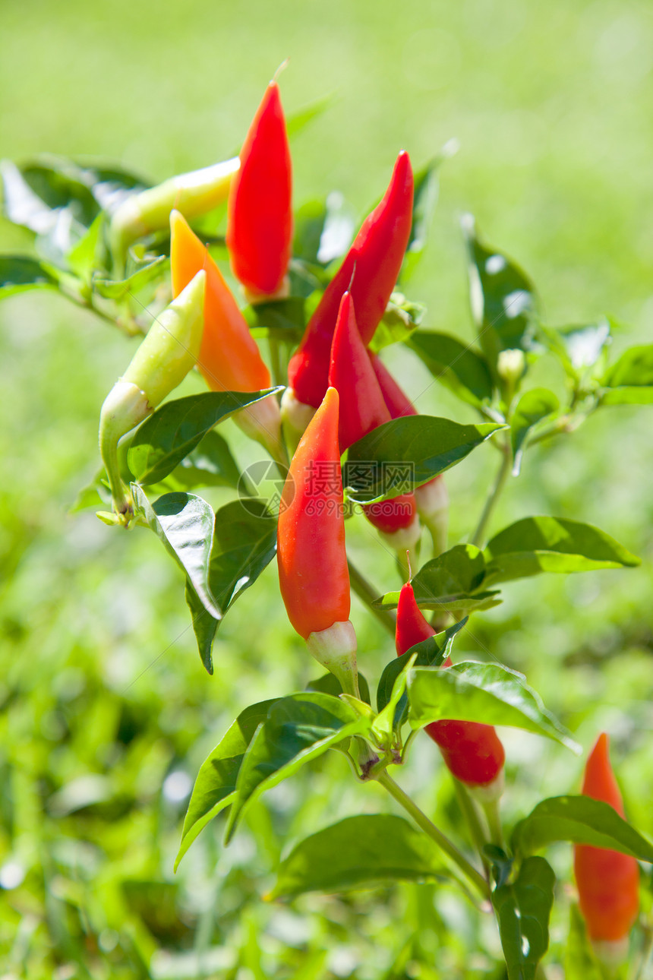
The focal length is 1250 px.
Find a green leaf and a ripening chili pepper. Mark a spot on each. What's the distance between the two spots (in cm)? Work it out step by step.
Green leaf: pixel (359, 857), depth ≈ 24.1 cm
Ripening chili pepper: pixel (318, 547), depth ≈ 19.5 cm
Offset across the image ≈ 6.2 cm
Depth offset = 24.1 - 19.5 = 4.6 cm
Total distance = √(offset across the image² + depth offset²) = √(6.2² + 4.6²) = 7.7 cm
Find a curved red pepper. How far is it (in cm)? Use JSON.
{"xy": [364, 287], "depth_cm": 20.6}
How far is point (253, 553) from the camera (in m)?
0.202
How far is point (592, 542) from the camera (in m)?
0.214
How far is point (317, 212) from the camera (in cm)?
25.6
